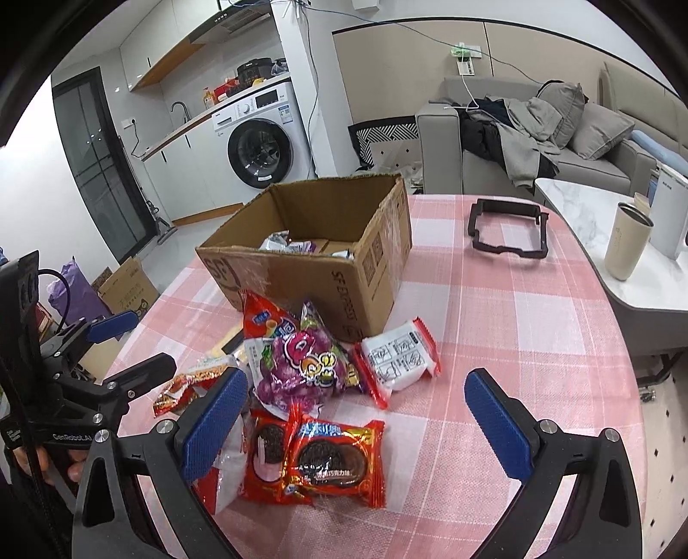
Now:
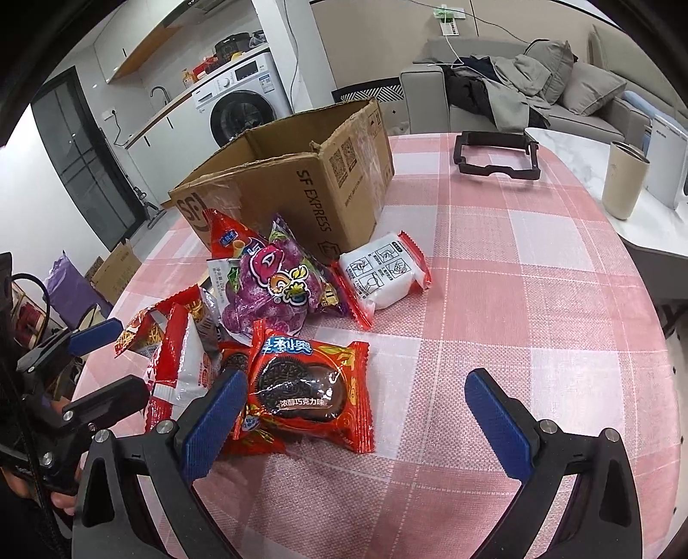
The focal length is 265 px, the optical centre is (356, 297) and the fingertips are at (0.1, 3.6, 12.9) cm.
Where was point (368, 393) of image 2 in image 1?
[381, 461]
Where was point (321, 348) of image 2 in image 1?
[349, 431]
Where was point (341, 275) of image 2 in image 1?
[362, 356]
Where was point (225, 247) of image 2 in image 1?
[258, 325]
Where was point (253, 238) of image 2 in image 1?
[284, 318]
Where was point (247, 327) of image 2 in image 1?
[280, 401]
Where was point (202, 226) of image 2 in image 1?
[228, 286]
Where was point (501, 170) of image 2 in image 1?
[511, 250]
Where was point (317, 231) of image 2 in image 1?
[343, 317]
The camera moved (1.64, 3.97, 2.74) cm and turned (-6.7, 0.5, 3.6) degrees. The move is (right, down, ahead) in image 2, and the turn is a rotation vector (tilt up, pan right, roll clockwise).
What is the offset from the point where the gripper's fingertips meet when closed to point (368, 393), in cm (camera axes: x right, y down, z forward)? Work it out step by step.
Same point in image 1: (381, 461)
Lens distortion: too large to triangulate
Estimated depth ≈ 14.2 cm
Right of the camera ≈ 0.7 cm
Down from the camera ≈ 5.4 cm
From the fingertips = (right, down, depth) − fingertips = (0.7, 5.4, 14.2) − (0.1, 3.6, 12.9) = (0.6, 1.8, 1.3) cm
Between the fingers? no
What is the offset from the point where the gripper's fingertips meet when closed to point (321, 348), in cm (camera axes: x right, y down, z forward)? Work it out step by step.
Same point in image 1: (349, 431)
Lens distortion: too large to triangulate
Estimated depth ≈ 13.0 cm
Right of the camera = (x − centre x) × depth ÷ focal length = (321 − 356) × 13.0 ÷ 265 = -1.7 cm
Down from the camera = (y − centre y) × depth ÷ focal length = (348 − 297) × 13.0 ÷ 265 = 2.5 cm
From the fingertips = (right, down, depth) − fingertips = (-1.7, 2.5, 13.0) − (0.1, 3.6, 12.9) = (-1.8, -1.1, 0.1) cm
Between the fingers? maybe
